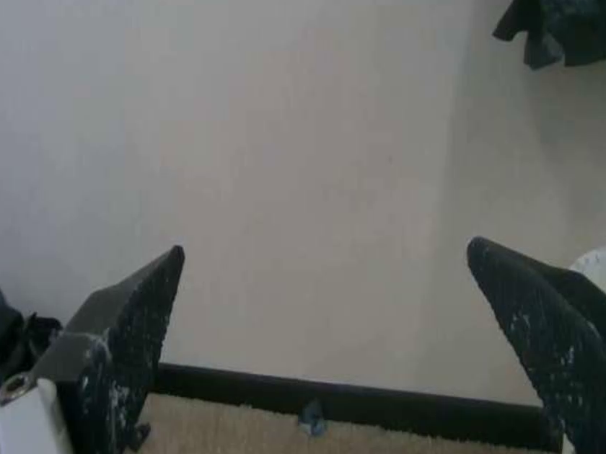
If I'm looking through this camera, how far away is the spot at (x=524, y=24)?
In this image, the depth of the spot at (x=524, y=24) is roughly 0.314 m.

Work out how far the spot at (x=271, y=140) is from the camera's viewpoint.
Along the camera's viewing axis, the spot at (x=271, y=140) is 0.466 m out.

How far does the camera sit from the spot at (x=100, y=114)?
Looking through the camera, the spot at (x=100, y=114) is about 0.490 m away.

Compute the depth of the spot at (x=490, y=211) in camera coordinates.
The z-distance from the camera to the spot at (x=490, y=211) is 0.437 m.

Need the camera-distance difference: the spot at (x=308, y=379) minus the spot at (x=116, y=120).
The additional distance from the camera to the spot at (x=308, y=379), beyond the spot at (x=116, y=120), is 0.101 m.

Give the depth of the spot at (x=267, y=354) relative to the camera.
The spot at (x=267, y=354) appears at a camera distance of 0.589 m.

